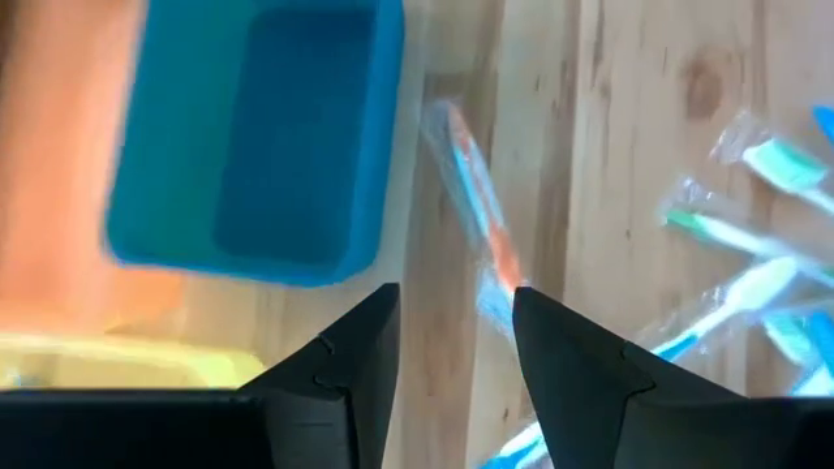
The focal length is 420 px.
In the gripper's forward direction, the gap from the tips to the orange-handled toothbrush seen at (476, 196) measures 5.2 in.
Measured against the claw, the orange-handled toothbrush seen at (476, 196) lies right.
